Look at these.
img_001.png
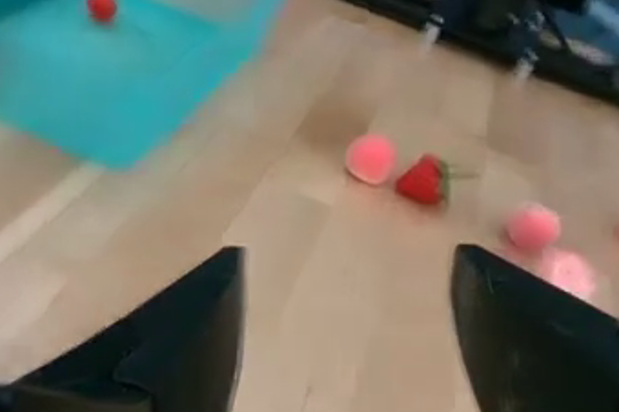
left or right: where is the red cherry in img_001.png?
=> Left.
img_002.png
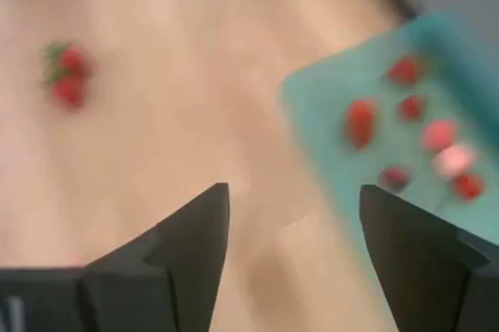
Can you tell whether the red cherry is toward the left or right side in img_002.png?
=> Right.
